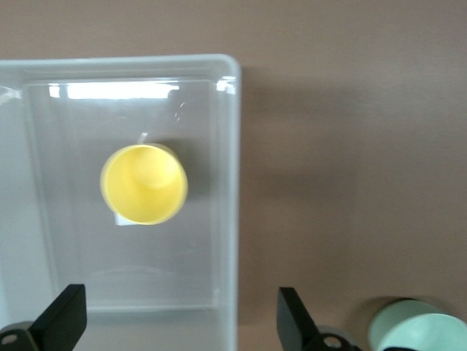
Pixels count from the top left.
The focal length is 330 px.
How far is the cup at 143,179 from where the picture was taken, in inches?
15.1
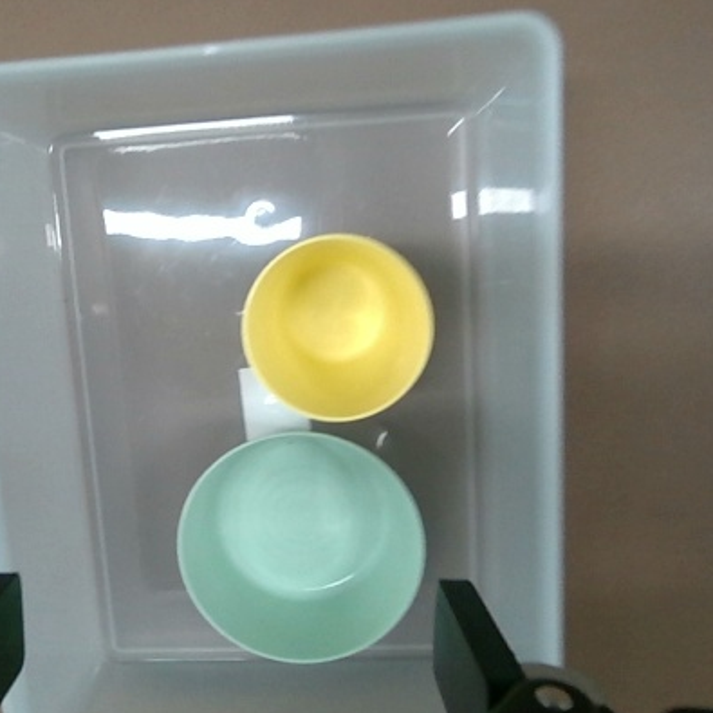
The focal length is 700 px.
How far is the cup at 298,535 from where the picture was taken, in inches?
15.4
